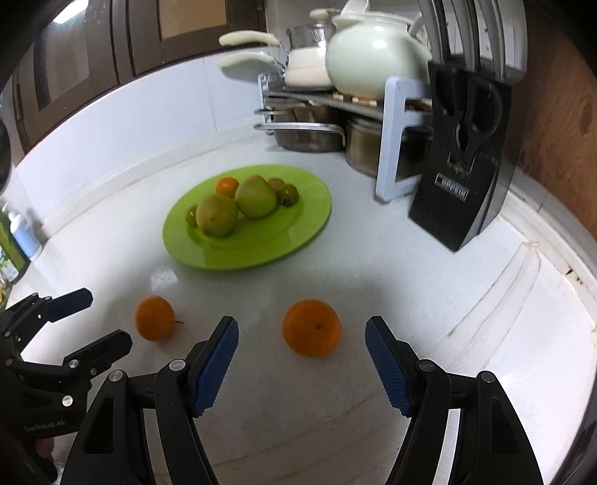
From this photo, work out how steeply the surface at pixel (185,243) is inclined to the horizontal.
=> 16°
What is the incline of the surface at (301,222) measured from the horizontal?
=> 19°
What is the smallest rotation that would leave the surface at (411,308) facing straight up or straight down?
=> 0°
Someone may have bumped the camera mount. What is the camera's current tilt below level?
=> 43°
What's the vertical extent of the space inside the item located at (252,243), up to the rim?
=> 0.015 meters
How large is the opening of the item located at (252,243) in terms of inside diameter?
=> 0.199 meters
